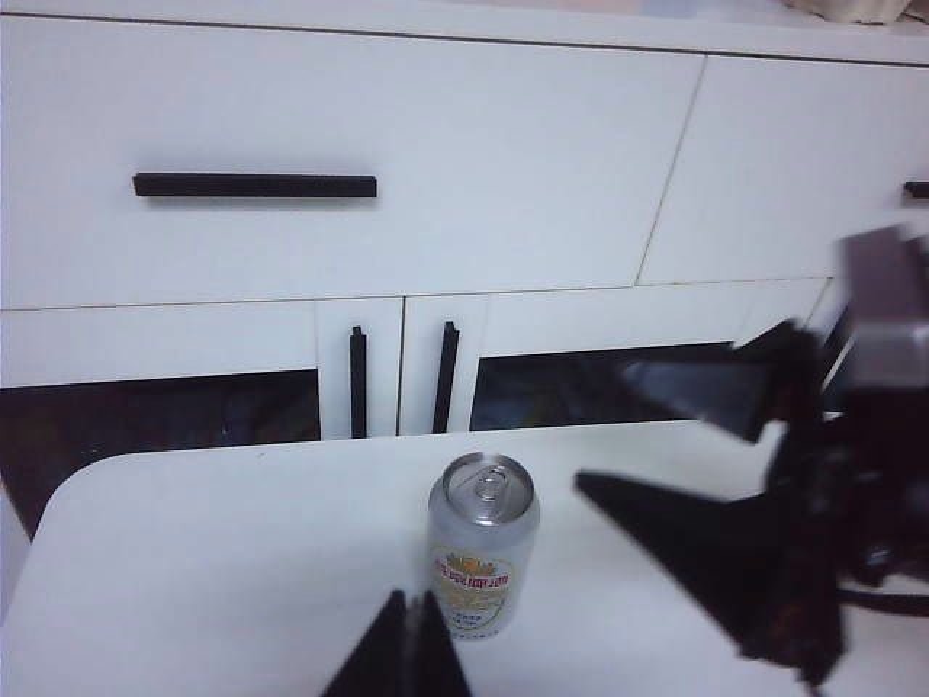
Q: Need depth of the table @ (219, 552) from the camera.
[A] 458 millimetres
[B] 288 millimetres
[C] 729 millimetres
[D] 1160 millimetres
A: [A] 458 millimetres
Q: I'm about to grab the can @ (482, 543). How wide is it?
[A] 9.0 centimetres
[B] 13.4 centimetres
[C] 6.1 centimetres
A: [C] 6.1 centimetres
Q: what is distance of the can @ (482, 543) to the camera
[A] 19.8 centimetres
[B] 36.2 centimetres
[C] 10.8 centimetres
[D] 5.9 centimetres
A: [B] 36.2 centimetres
